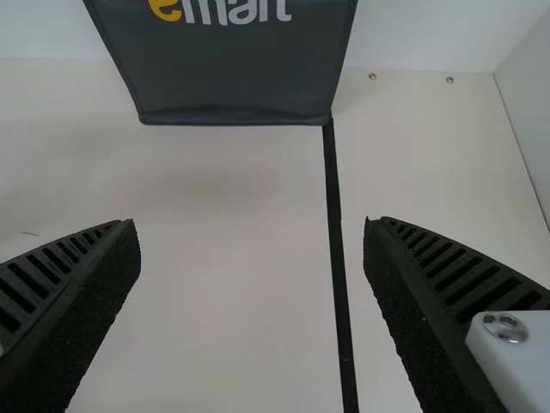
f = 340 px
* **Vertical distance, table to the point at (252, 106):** 4.2 cm
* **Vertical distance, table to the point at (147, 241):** 0.0 cm
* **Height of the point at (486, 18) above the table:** 10.3 cm
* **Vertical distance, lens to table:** 42.8 cm
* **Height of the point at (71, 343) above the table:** 34.6 cm
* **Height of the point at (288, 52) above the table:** 14.0 cm
